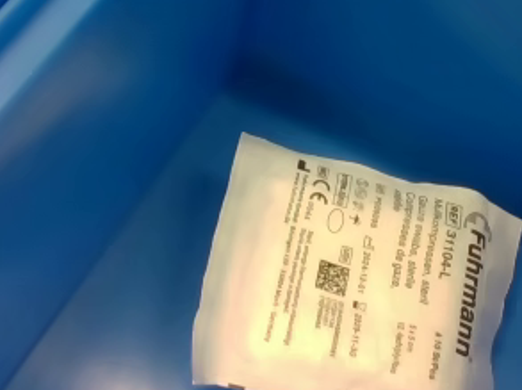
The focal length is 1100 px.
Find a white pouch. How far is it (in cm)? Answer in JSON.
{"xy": [355, 287], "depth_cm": 28.1}
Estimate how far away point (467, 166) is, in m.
0.334
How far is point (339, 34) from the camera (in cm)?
32.1
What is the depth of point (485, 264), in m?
0.292
